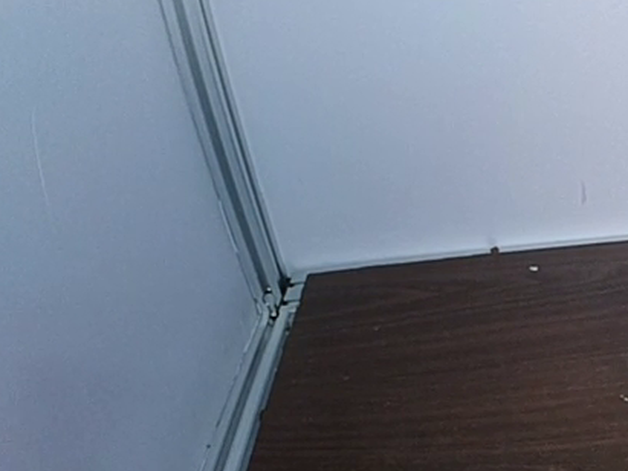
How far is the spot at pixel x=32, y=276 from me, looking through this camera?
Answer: 231 mm.
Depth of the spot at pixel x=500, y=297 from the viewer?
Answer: 377 mm.
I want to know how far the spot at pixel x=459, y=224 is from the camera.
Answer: 465 mm.
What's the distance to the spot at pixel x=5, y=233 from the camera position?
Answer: 217 mm.
